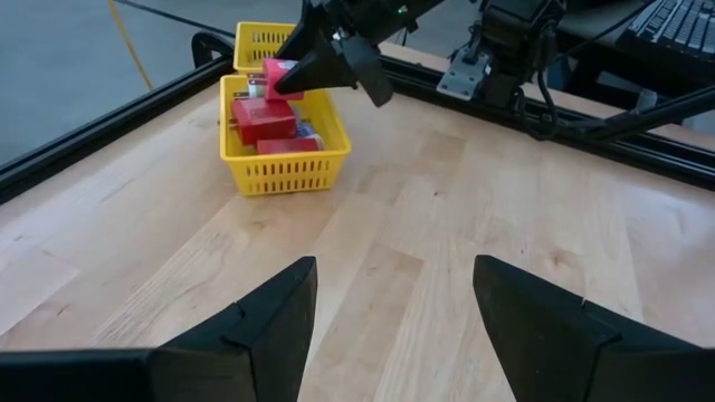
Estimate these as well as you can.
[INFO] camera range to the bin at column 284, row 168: 31.8 centimeters.
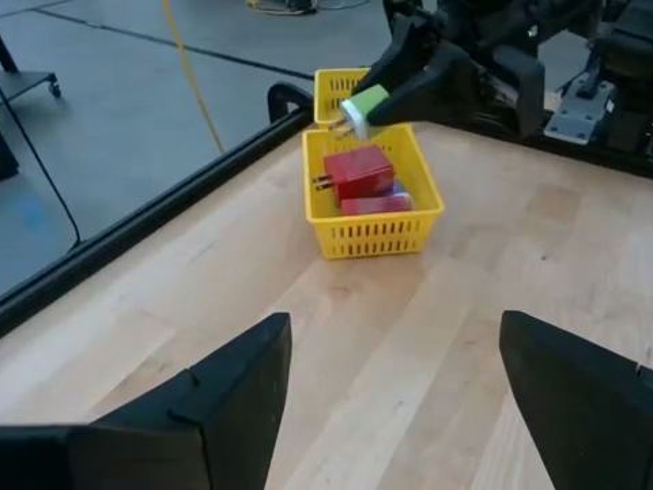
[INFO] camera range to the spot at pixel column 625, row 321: 32.8 centimeters.
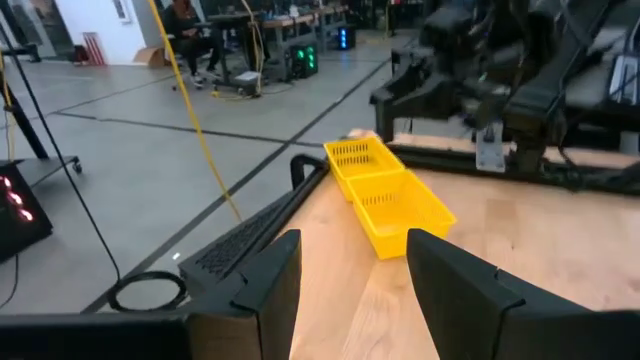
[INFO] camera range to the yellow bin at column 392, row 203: 56.4 centimeters.
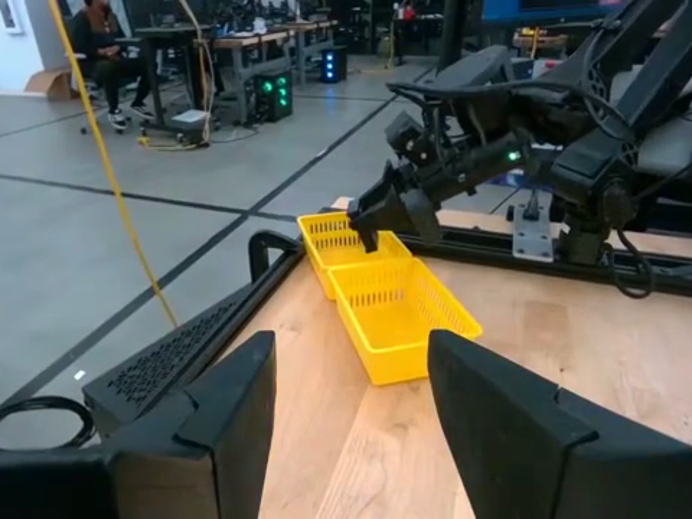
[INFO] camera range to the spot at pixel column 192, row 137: 418.5 centimeters.
